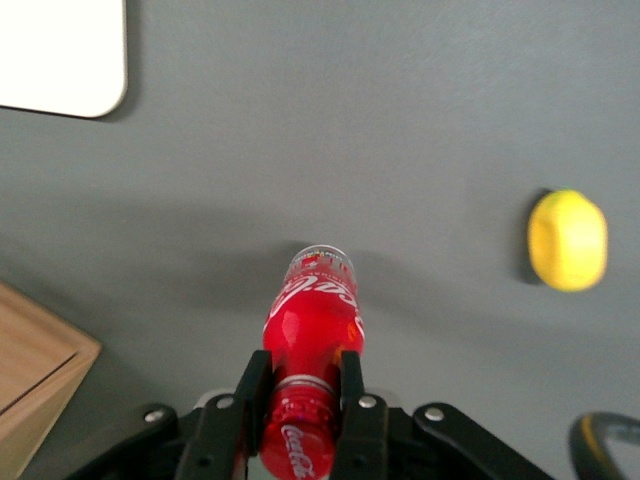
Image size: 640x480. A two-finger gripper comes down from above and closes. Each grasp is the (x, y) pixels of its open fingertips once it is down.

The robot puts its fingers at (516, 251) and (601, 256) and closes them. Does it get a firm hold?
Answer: Yes

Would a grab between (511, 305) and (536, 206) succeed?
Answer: No

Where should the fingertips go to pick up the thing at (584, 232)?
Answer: [[513, 244], [607, 233]]

